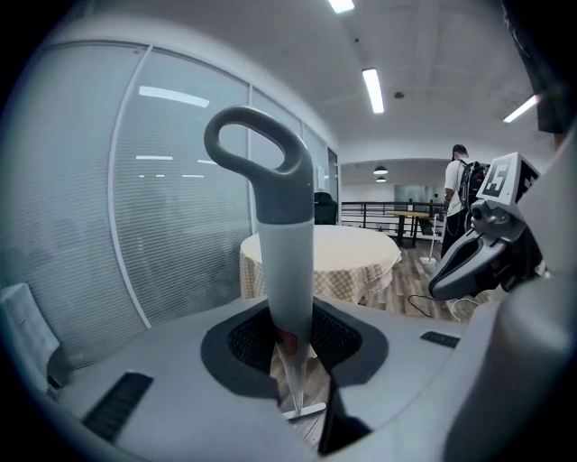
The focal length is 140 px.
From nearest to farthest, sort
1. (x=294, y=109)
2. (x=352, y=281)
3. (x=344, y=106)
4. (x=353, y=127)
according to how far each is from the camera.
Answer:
1. (x=352, y=281)
2. (x=294, y=109)
3. (x=344, y=106)
4. (x=353, y=127)

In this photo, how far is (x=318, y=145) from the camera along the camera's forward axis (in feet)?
8.18

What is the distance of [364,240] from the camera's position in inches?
30.04

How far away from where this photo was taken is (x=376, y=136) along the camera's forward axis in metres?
2.96

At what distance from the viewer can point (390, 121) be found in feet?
8.51

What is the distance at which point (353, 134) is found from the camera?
3236 millimetres

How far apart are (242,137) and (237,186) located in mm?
491

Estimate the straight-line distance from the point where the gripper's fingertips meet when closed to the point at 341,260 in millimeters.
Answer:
459

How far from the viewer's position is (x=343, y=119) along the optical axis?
2.94m

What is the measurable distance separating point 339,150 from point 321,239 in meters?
3.83

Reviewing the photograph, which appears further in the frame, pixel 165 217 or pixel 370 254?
pixel 165 217

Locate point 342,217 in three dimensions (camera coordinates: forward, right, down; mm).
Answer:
(4322, 1693, -389)

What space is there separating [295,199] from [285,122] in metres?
2.14

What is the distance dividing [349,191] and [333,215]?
367.2cm

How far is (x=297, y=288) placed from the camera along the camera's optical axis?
6.4 centimetres

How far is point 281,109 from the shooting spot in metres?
1.52

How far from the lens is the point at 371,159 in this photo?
3208 millimetres

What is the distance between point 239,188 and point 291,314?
1283 millimetres

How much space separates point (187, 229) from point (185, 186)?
0.31 meters

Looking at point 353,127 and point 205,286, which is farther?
point 353,127

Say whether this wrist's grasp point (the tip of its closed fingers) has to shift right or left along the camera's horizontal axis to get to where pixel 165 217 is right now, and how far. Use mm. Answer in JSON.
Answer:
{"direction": "left", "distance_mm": 840}

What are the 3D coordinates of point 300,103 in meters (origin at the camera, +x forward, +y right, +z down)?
(1.852, 0.169, -2.169)

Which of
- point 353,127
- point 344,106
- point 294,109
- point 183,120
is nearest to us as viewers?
point 183,120

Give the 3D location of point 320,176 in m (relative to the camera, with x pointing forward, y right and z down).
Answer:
(2.604, 0.596, -1.055)

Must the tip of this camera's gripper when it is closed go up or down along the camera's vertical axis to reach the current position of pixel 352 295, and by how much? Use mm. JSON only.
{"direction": "down", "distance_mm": 196}

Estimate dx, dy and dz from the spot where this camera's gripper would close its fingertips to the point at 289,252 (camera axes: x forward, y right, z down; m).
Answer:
(-0.052, -0.008, -0.043)

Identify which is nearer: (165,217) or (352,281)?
(352,281)
